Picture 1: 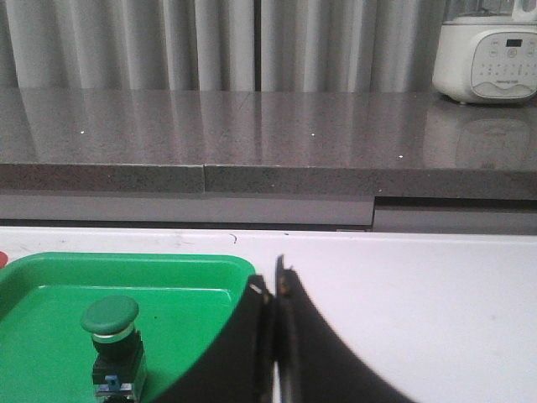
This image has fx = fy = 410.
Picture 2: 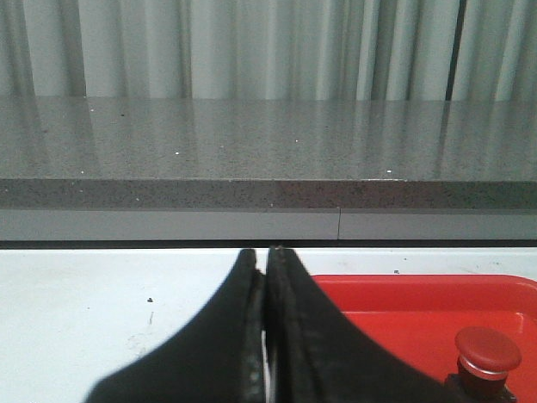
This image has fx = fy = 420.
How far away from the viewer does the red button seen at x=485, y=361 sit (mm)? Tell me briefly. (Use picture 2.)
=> 263 mm.
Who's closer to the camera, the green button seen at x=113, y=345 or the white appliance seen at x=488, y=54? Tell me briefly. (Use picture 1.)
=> The green button is the nearer one.
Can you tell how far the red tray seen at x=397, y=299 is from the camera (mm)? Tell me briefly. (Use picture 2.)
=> About 425 mm from the camera.
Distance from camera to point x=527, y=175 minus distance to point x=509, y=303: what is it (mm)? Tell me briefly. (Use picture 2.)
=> 116 mm behind.
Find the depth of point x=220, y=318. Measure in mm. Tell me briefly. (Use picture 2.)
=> I'd estimate 81 mm.
